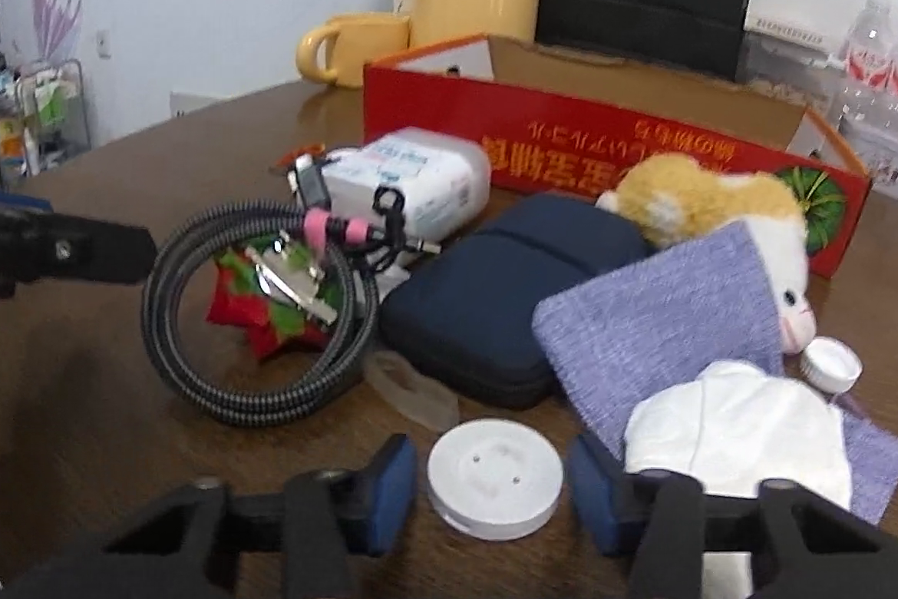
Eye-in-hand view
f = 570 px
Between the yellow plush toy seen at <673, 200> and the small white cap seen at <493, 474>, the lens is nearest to the small white cap.
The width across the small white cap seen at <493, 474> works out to 3.9 centimeters.
